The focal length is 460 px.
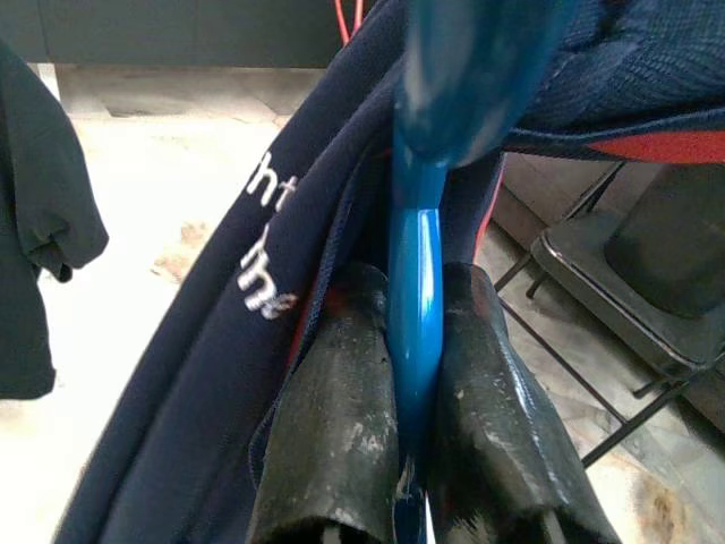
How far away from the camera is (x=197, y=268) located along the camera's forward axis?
0.115 m

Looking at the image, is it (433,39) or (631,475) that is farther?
(631,475)

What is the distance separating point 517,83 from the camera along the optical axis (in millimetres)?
63

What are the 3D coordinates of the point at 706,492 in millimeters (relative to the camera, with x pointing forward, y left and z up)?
(1073, -811, -517)

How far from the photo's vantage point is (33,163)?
427 millimetres

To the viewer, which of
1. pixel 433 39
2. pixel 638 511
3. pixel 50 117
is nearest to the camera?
pixel 433 39

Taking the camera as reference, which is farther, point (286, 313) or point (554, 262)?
point (554, 262)

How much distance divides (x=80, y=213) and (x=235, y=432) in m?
0.464

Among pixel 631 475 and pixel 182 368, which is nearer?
pixel 182 368

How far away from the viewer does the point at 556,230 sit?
3.127 ft

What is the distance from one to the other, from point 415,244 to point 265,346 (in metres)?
0.044

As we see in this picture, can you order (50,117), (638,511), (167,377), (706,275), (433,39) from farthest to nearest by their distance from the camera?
(638,511), (706,275), (50,117), (167,377), (433,39)

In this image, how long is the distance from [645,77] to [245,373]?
0.297 feet

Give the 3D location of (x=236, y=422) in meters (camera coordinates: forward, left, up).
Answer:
(0.105, 0.030, -0.034)

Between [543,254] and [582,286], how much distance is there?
0.097 metres

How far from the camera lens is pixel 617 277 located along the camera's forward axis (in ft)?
2.950

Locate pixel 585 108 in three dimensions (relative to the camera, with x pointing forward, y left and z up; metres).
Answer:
(0.068, -0.034, 0.025)

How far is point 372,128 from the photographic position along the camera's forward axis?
0.076 meters

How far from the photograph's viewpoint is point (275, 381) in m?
0.101

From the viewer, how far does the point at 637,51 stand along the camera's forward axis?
0.214 feet

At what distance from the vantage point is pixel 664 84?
0.213 feet

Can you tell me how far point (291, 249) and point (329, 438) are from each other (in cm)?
4.1

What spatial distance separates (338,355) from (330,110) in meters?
0.055
